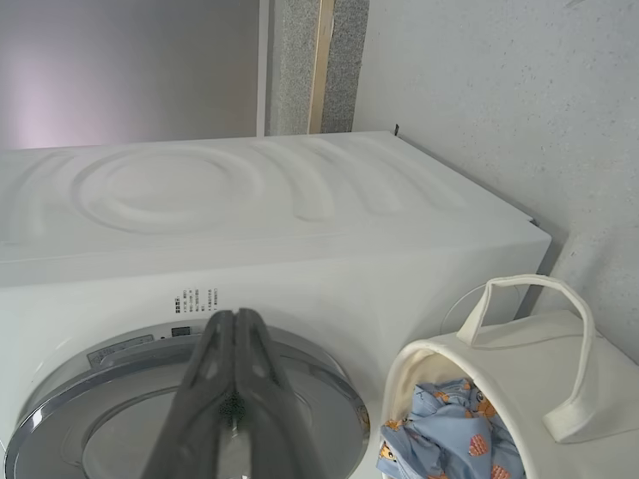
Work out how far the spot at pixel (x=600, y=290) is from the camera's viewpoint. ~537 millimeters
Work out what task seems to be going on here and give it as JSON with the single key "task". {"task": "doing laundry"}
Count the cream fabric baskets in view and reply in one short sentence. There is one cream basket.
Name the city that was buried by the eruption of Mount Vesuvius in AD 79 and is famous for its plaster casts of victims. Pompeii
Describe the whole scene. A white front-loading washing machine with a round, chrome-rimmed door stands beside a pale wall. To its right is a cream basket with a handle, holding blue patterned fabric. Dark gripper fingers reach in from the bottom of the view.
